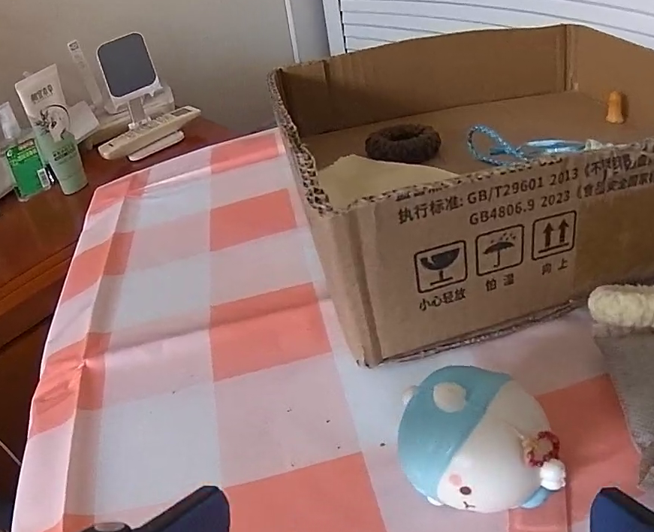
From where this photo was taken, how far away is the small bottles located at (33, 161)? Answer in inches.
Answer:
Roughly 24.6 inches.
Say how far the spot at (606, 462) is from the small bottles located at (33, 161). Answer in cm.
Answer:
Roughly 68.3 centimeters.
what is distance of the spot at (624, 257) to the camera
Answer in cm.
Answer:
Roughly 21.6 centimeters.
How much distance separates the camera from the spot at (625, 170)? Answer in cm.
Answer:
Roughly 19.3 centimeters.
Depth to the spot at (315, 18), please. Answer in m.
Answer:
Roughly 0.972 meters.
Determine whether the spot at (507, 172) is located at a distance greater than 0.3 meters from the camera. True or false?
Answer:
False.
